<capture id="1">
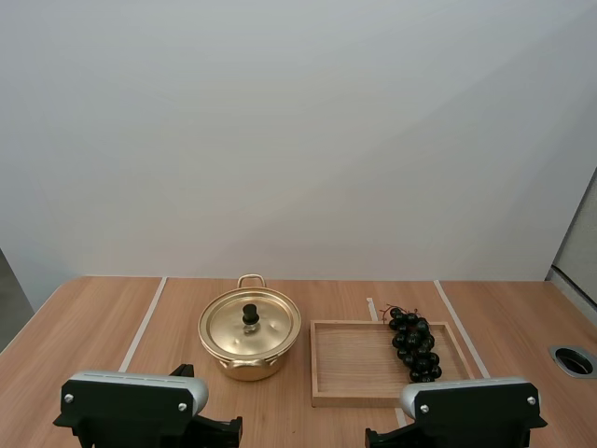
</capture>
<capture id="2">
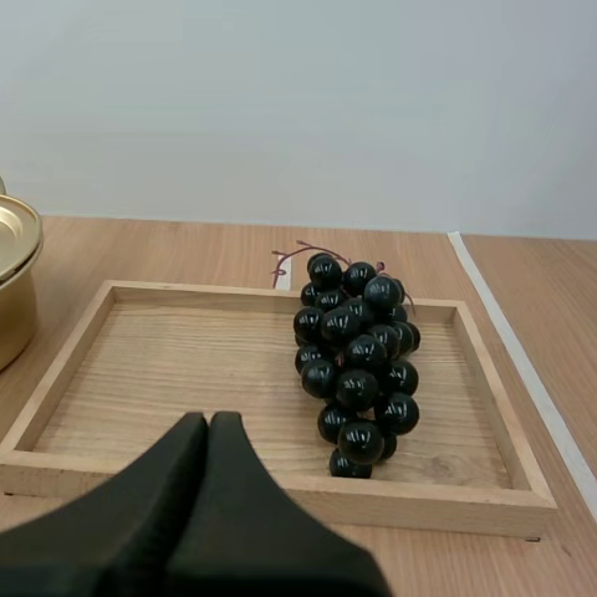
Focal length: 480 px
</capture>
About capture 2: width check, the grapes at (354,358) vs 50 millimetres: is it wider no
